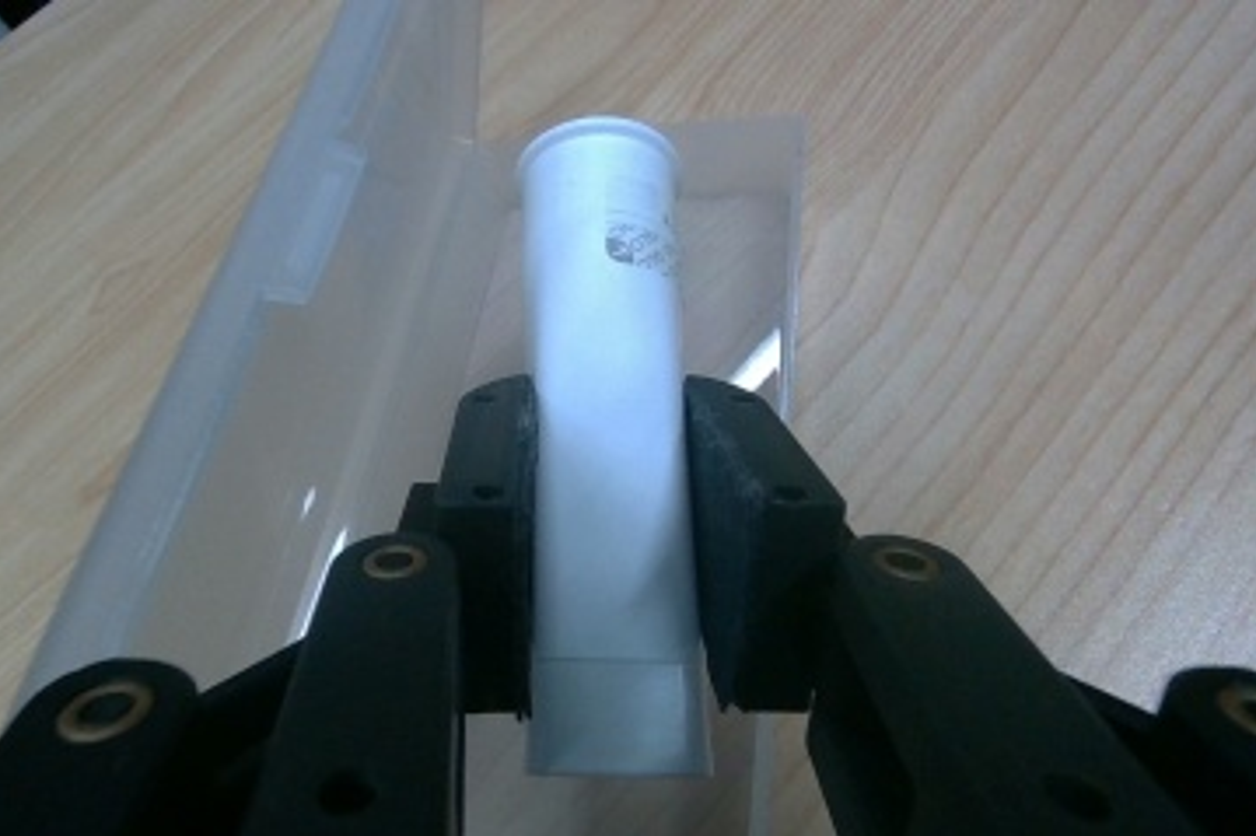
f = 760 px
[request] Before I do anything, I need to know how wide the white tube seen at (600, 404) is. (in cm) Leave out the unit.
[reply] 1.8
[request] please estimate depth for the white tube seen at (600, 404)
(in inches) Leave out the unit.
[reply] 3.8
